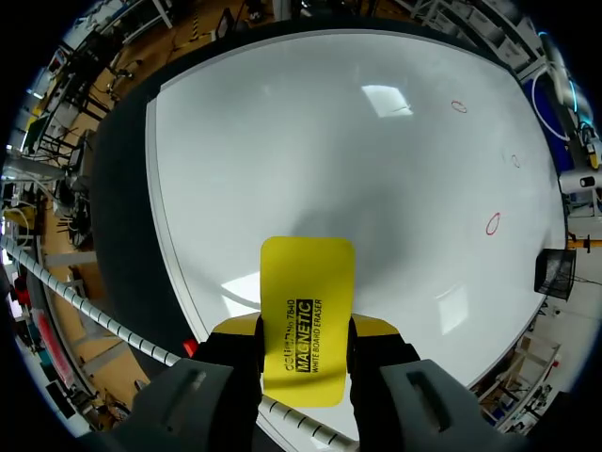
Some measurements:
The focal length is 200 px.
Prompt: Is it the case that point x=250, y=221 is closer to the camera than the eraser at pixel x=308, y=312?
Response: no

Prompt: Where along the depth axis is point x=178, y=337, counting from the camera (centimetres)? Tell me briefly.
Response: Close to 15.6 cm.

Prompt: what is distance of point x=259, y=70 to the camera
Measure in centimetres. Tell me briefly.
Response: Looks like 16.2 cm.

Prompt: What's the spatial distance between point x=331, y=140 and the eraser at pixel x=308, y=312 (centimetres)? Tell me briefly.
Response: I'd say 14.0 cm.

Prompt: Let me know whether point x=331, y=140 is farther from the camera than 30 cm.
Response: no

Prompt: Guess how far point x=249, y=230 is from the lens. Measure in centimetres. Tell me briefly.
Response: About 15.8 cm from the camera.

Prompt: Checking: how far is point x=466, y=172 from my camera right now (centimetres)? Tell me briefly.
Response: Roughly 16.3 cm from the viewpoint.

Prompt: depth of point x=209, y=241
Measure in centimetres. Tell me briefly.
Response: Maybe 15.7 cm.

